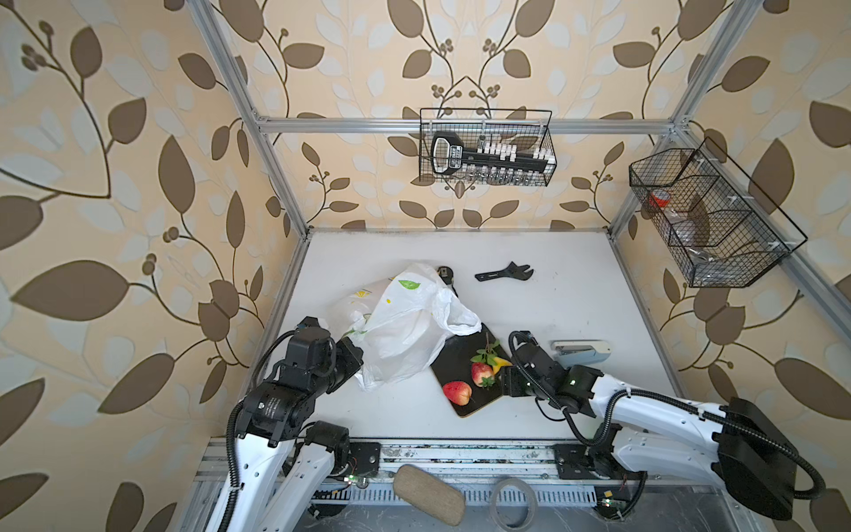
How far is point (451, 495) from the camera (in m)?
0.69
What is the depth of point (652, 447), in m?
0.57
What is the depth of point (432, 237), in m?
1.23
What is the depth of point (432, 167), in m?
0.90
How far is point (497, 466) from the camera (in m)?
0.75
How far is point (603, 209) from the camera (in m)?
1.19
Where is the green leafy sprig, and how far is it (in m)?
(488, 354), 0.858 m
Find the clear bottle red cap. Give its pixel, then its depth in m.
(698, 256), 0.731 m
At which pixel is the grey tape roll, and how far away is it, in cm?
(530, 495), 72.2 cm
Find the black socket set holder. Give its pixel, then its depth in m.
(449, 153), 0.855 m
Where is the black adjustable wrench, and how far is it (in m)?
(522, 272), 1.095 m
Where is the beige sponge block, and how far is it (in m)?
(419, 487), 0.689 m
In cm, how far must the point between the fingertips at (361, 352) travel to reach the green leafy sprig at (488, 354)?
33.3
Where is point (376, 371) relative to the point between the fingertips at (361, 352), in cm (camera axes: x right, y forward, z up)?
2.4, 5.4, -6.0
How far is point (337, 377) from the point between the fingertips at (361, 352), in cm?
13.6
